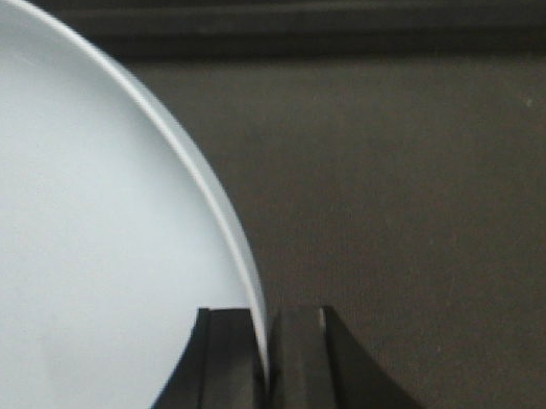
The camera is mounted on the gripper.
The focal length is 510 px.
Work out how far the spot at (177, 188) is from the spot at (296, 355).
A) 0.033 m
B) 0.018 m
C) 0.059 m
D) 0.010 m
C
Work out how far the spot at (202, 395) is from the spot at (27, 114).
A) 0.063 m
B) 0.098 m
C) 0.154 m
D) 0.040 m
B
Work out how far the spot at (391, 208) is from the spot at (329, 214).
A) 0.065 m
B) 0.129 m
A
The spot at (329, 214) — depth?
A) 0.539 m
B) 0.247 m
A
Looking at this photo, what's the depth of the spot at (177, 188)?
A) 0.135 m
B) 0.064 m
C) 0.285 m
A
